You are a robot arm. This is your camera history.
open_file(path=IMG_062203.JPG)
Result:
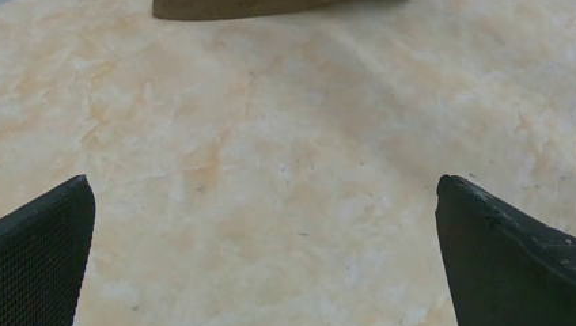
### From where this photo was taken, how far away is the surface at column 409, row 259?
0.444 m

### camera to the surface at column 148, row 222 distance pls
0.425 m

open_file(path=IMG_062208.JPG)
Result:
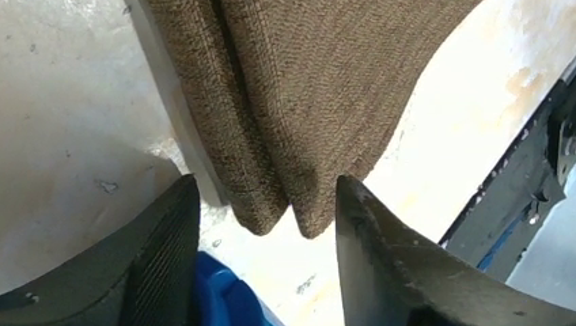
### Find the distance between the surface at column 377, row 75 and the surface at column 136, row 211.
0.085 m

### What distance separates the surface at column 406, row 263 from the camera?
0.093 m

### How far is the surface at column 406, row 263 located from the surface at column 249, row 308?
0.073 m

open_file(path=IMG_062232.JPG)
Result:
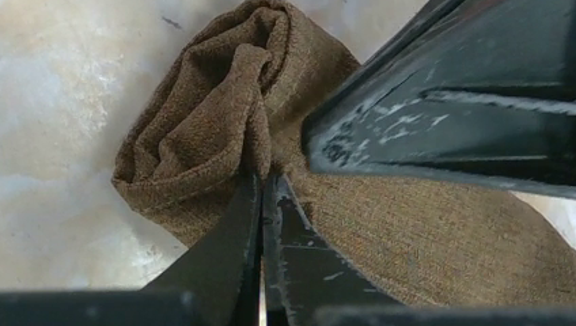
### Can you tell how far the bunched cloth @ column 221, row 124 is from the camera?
0.146 m

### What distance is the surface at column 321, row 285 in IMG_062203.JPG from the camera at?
0.421 m

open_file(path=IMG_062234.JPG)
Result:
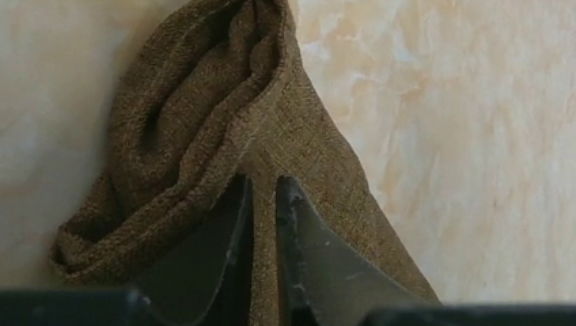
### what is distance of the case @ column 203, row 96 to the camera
0.136 m

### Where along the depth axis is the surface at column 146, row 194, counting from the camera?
0.126 m

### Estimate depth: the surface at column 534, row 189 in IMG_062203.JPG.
0.498 m

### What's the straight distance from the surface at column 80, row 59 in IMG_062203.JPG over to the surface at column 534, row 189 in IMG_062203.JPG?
0.400 m

